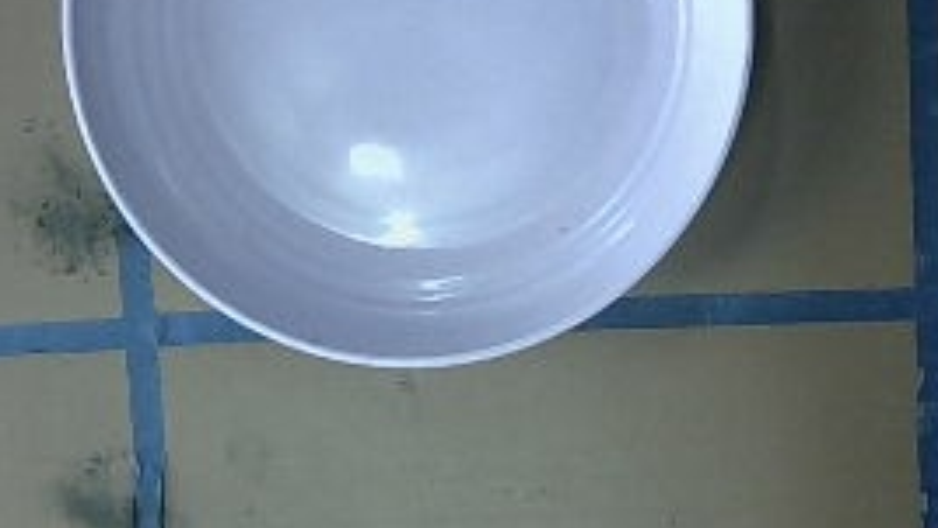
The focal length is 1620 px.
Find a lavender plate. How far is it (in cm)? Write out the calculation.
Position in the image: (407, 12)
Endpoints: (61, 19), (754, 19)
Size in pixels = 754 − 61 = 693 px
Actual size ≈ 19.9 cm
Depth = focal length × actual size / size in pixels = 1620 × 19.9 / 693 = 46.5 cm
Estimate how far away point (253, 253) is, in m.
0.482
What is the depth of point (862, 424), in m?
0.484
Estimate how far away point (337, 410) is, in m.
0.495
